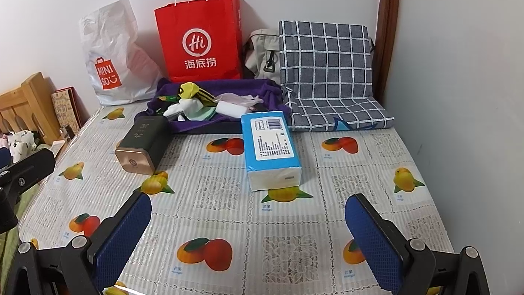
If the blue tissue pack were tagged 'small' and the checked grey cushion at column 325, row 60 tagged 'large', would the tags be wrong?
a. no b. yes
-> a
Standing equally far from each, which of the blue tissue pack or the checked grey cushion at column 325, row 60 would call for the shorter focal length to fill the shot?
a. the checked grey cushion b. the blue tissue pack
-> a
